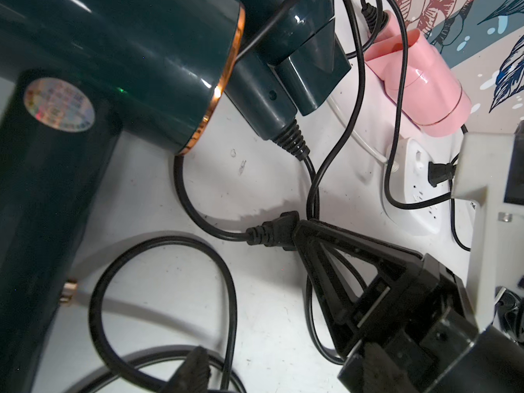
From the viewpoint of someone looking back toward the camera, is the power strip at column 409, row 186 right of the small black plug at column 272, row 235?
no

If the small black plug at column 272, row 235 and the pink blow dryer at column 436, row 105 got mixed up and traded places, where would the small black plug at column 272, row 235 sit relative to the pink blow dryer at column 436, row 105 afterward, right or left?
right

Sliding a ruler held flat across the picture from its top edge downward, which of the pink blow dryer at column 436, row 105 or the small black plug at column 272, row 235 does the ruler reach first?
the pink blow dryer

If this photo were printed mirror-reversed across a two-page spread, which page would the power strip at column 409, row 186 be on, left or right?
left

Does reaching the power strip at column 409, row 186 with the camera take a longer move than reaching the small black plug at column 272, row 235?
yes

